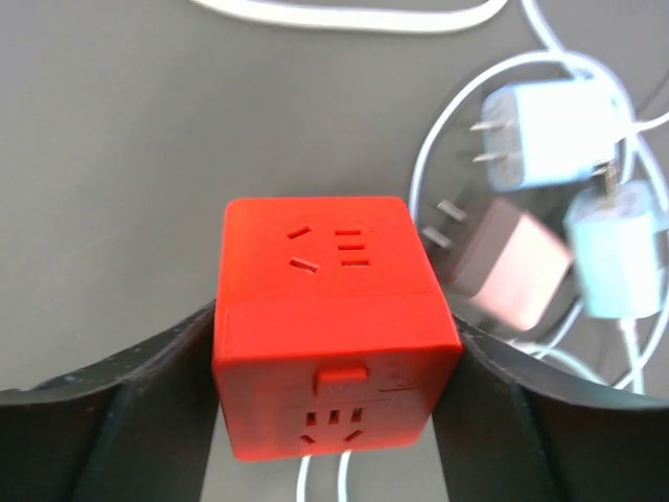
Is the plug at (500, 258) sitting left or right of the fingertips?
My answer: right.

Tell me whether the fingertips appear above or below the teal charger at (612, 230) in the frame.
In the frame, the fingertips are below the teal charger at (612, 230).

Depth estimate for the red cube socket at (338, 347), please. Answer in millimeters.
Depth: 92 mm.

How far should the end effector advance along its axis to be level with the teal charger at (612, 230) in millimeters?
Close to 23 mm.

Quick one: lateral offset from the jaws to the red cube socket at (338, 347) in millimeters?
Should be 4 mm to the right.

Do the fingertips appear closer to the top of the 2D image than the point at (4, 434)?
Yes.

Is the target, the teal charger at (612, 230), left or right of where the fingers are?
Hmm, right.

